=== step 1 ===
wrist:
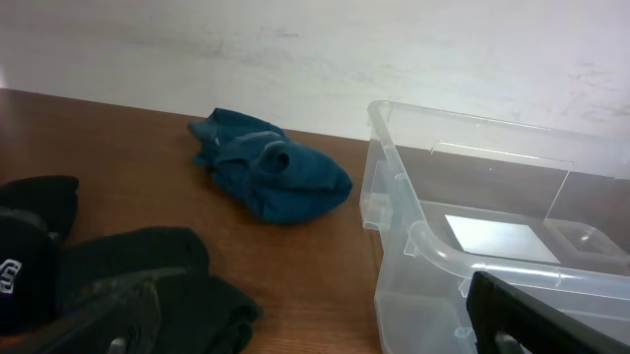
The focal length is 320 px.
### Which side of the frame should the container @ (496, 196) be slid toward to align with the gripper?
left

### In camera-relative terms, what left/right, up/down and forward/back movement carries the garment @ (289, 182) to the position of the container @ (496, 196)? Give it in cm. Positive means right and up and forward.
+28.5, -2.1, +9.3

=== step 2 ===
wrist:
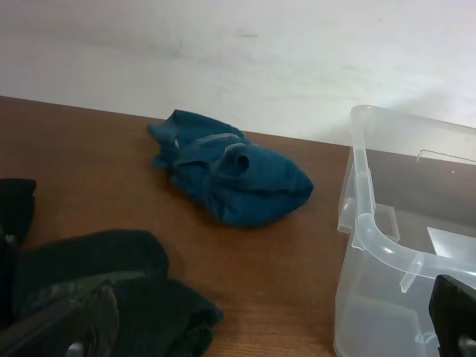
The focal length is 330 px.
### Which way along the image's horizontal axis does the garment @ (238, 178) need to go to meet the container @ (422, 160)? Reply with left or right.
right

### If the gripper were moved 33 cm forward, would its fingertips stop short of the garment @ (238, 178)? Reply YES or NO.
NO.

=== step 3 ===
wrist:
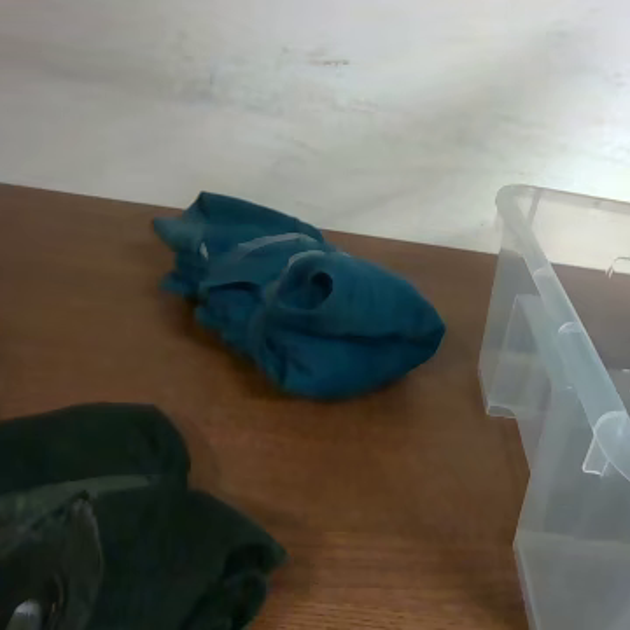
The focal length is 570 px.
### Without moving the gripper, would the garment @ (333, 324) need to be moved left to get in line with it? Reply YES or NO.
NO.

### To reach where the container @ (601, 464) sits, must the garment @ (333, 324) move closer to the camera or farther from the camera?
closer

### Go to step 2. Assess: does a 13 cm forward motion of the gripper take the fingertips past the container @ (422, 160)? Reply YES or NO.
NO.

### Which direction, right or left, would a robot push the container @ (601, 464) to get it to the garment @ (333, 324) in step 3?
left

